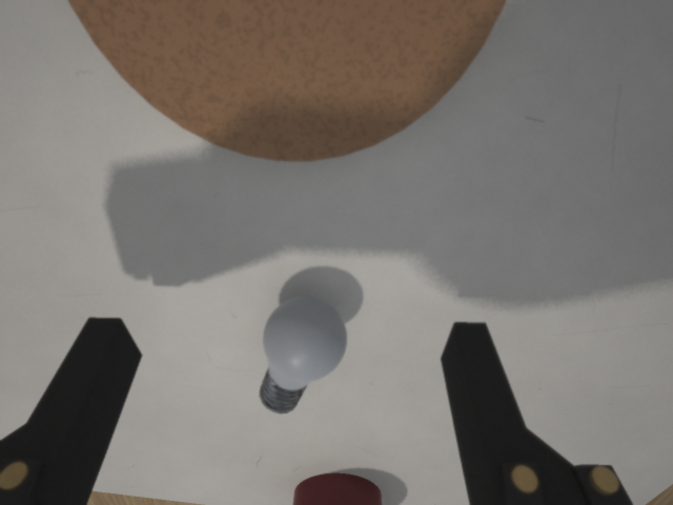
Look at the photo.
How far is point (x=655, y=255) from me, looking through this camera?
12cm.
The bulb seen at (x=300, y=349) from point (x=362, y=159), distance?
5cm.
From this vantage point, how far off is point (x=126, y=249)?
12cm.
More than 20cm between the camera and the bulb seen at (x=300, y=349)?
No.
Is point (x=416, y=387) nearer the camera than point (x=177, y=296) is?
No.
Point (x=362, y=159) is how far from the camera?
11cm.
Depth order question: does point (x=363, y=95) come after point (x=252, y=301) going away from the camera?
No.
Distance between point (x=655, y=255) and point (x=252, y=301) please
12cm.
